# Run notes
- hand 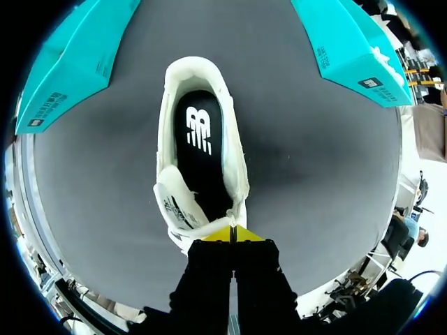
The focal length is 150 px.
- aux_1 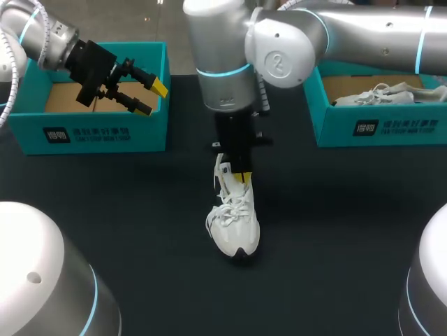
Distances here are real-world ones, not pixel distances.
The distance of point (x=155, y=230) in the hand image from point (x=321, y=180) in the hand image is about 33 cm.
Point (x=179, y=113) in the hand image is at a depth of 16 cm.
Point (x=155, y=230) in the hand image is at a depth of 22 cm.
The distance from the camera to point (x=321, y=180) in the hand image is 25 cm.
